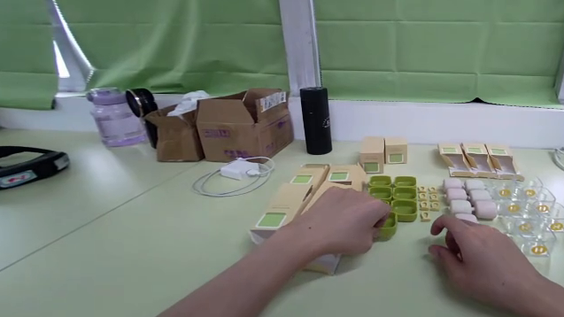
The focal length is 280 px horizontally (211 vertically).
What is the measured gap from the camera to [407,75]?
73.4 centimetres

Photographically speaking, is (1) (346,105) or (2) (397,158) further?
(1) (346,105)

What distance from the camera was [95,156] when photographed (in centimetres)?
101.2

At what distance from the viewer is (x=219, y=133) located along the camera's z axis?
760 millimetres

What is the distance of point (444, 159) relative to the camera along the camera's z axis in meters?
0.594

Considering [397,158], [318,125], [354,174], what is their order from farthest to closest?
[318,125], [397,158], [354,174]

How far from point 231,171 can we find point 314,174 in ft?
0.664

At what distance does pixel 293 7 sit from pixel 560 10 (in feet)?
2.317

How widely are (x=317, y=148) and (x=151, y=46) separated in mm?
676

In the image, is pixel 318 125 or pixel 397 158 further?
pixel 318 125

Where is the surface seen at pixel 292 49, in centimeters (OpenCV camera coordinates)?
(0.9, -39.6, 78.5)

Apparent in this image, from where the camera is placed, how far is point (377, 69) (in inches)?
30.00

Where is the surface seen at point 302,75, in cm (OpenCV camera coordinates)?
(4.3, -31.0, 82.3)

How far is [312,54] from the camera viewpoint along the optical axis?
777 millimetres

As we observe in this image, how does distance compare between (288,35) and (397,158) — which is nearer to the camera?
(397,158)

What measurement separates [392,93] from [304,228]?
598 mm

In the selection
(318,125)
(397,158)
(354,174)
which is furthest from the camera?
(318,125)

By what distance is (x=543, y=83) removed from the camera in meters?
0.578

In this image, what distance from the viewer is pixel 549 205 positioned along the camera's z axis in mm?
408

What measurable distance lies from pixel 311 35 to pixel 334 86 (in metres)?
0.209

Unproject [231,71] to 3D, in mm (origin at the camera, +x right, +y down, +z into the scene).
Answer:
(-163, -357, 948)

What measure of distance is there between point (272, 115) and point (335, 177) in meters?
0.298

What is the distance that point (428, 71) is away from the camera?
700 millimetres
